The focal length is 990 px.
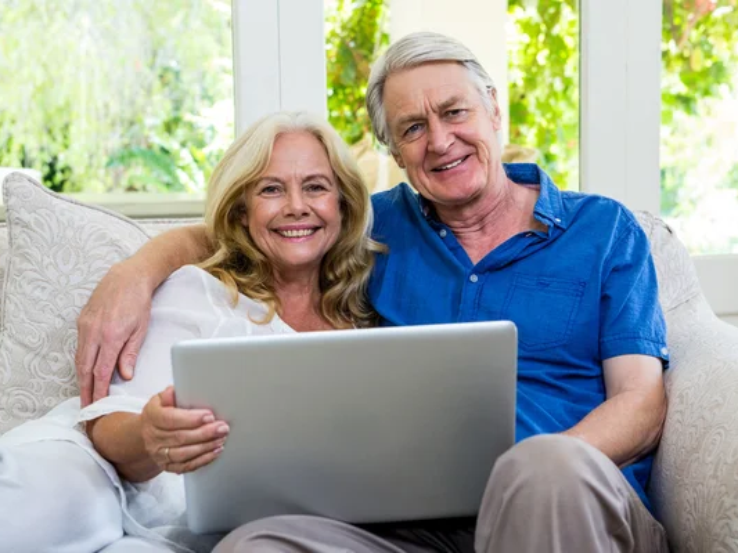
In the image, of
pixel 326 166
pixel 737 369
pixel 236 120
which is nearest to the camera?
pixel 737 369

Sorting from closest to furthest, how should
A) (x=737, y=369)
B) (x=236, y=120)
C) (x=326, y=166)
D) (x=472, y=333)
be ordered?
(x=472, y=333) → (x=737, y=369) → (x=326, y=166) → (x=236, y=120)

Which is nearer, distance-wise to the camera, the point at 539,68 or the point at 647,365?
the point at 647,365

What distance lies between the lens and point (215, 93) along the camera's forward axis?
255 centimetres

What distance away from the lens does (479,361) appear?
3.86ft

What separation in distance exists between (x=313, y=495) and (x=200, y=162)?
1.45 m

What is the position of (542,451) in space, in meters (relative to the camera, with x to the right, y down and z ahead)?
(0.20, 0.21, 1.16)

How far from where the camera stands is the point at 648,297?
167cm

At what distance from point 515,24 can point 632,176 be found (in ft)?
1.77

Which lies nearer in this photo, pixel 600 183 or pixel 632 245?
pixel 632 245

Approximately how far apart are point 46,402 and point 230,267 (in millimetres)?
402

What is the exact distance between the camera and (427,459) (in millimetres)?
1239

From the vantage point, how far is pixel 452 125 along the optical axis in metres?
1.76

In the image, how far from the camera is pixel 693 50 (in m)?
2.85

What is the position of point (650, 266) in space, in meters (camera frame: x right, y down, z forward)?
(0.49, -0.02, 1.71)

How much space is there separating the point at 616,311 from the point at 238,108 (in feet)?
4.17

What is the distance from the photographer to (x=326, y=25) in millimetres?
2602

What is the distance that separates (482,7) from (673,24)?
0.58m

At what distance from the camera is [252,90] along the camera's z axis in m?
2.54

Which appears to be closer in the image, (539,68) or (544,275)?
(544,275)

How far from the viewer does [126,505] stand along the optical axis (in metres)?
1.47

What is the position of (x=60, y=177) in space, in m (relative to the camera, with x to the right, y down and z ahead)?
(-0.77, -0.25, 2.47)

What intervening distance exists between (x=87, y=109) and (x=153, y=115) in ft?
0.52
